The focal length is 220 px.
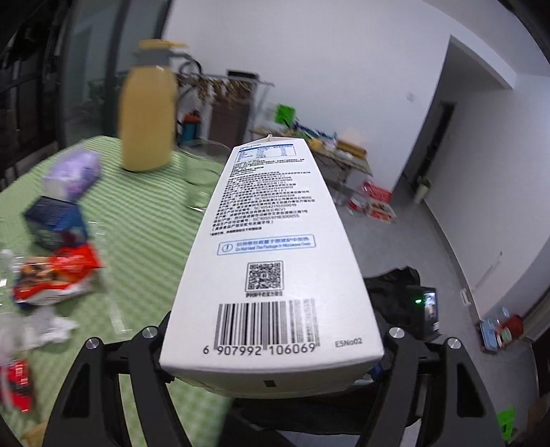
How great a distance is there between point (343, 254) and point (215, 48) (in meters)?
2.819

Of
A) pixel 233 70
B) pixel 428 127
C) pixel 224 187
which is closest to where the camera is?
pixel 224 187

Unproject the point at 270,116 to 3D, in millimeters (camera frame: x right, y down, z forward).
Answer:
(-44, -1168, 2191)

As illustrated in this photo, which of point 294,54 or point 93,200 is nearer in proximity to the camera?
point 93,200

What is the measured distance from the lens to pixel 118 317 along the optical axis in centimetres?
17.9

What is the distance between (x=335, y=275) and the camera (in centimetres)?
8.2

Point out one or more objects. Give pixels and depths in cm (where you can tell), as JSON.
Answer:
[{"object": "red wrapper", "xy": [55, 274]}, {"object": "glass", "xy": [200, 178]}, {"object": "yellow jug", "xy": [146, 114], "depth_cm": 35.9}, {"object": "purple pack", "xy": [72, 175]}, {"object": "blue box", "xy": [55, 221]}, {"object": "tall white carton", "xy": [271, 242], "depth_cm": 10.0}]

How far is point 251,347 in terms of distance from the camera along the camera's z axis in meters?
0.061

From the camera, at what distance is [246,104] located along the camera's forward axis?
1880 millimetres

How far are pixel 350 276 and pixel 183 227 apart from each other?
0.297 metres

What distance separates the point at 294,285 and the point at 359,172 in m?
2.315

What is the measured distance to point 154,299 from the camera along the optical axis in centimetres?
21.5

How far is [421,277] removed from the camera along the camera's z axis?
1558mm

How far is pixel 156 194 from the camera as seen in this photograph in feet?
1.212

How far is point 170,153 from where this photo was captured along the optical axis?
0.472 metres

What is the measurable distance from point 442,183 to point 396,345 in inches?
142.62

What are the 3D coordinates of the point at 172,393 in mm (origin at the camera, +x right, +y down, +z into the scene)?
(-95, 157, 140)

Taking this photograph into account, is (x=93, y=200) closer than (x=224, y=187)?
No
